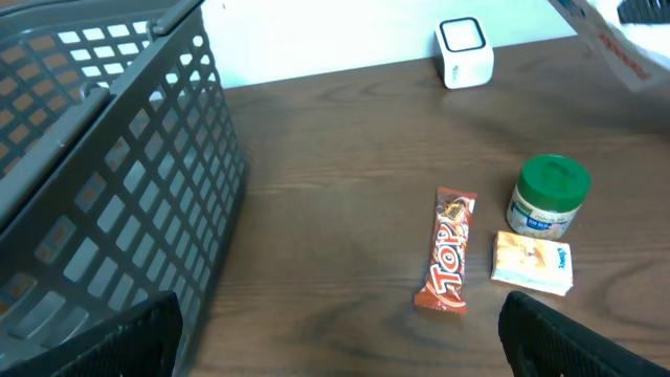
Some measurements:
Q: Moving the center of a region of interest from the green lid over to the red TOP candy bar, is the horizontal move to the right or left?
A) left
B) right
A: A) left
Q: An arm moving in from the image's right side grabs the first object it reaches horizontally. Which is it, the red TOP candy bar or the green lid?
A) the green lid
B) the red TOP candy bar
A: A) the green lid
